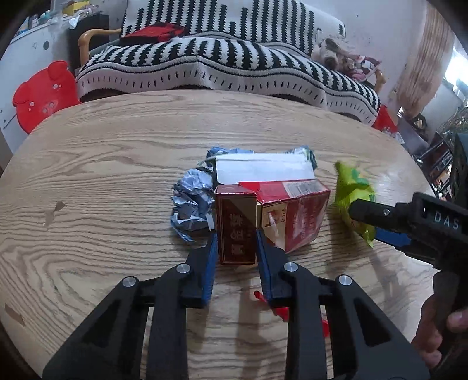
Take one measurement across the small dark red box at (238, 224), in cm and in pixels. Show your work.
Physical size ≈ 2.8 cm
Edges: (216, 226), (258, 223)
Apparent size = √((258 − 216)² + (226 − 223)²) = 42 px
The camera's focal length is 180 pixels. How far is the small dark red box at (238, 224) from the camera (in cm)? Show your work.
Depth = focal length × physical size / apparent size = 180 × 2.8 / 42 = 12.0 cm
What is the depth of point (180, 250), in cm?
14.3
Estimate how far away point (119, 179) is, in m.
0.17
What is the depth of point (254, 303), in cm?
12.4
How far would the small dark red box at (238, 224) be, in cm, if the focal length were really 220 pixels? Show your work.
Depth = focal length × physical size / apparent size = 220 × 2.8 / 42 = 14.7 cm
